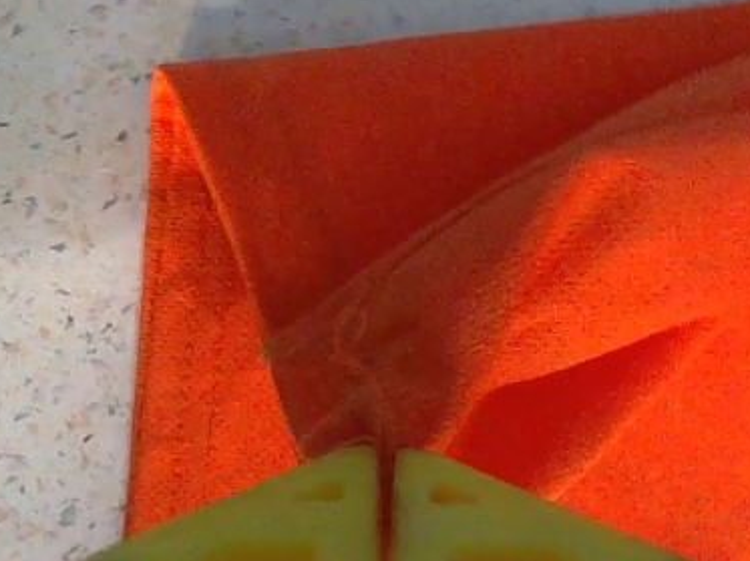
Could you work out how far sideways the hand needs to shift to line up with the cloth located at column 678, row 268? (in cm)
5.8 cm to the right, more or less.
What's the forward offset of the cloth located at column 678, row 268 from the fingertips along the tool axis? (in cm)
Approximately 6.6 cm.
